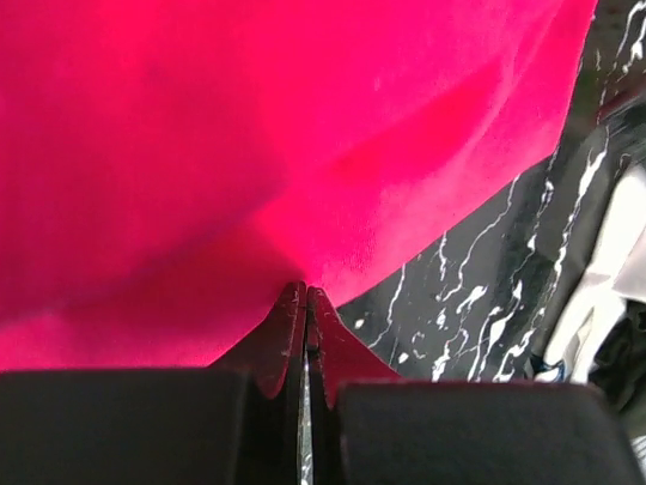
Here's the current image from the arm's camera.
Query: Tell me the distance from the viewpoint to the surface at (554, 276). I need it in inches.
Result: 12.2 in
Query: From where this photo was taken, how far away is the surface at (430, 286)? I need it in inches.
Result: 9.5 in
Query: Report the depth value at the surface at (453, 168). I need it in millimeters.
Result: 164 mm
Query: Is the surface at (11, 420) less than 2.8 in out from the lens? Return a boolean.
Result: True
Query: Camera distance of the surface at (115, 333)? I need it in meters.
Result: 0.127 m
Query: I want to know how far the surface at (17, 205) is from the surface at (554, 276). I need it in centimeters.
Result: 30.6 cm
